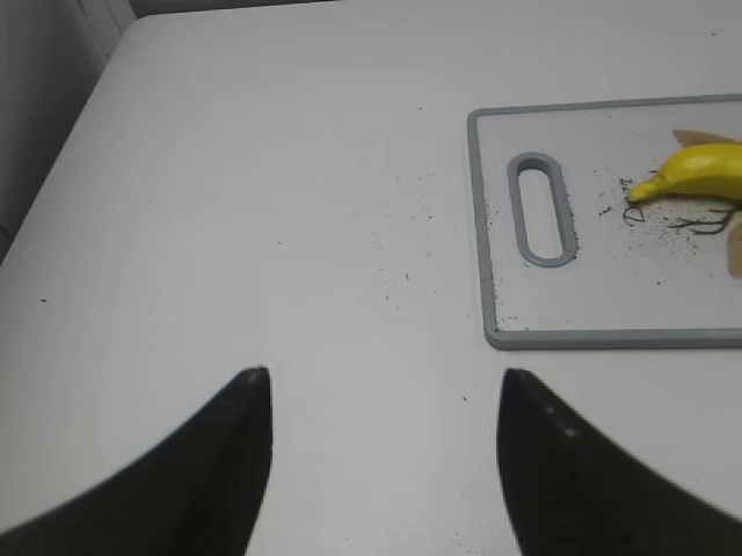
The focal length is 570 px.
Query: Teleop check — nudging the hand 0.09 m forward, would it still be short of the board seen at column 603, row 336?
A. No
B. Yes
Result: B.
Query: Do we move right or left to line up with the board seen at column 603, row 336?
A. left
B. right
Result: B.
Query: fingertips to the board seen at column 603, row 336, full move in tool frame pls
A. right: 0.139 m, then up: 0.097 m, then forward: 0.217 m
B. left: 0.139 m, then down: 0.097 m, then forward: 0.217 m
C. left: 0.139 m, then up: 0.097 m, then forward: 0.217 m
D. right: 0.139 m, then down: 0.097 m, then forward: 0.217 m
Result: D.
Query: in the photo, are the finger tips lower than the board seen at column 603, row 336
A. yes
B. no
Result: A.
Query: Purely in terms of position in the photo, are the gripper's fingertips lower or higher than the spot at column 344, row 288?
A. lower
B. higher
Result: A.
